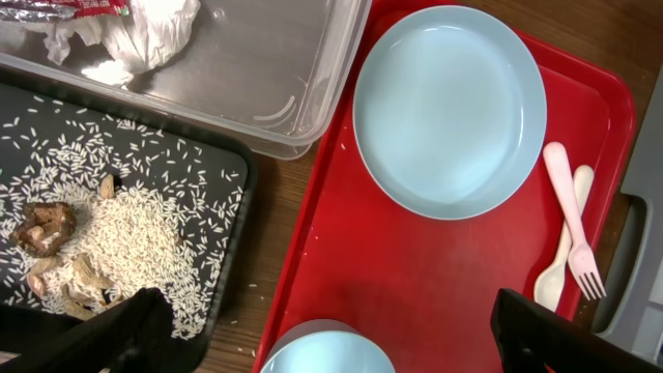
Is the bowl at 450,109 further left than the gripper is? Answer: Nope.
What is the lateral distance, with direction, from the gripper tips to the black tray at 28,325? [cm] Use a full sentence. Answer: The side-to-side move that centers the gripper on the black tray at 28,325 is 23.2 cm left.
Check the distance from my fingertips to the fork at 583,268. [cm] Tell me briefly. Answer: The fork at 583,268 sits 34.9 cm from the gripper's fingertips.
In the wrist cam, what up/down offset separates the end effector's pointing axis from the black tray at 28,325? [cm] Use a full sentence. Answer: The up/down move of the end effector in its own frame that lines it up with the black tray at 28,325 is 13.5 cm down.
Robot, how far forward along the gripper's pointing direction is the black tray at 28,325 from your fingertips? [cm] Use a full sentence. Answer: The forward offset of the black tray at 28,325 from the gripper's fingertips along the approach axis is 11.1 cm.
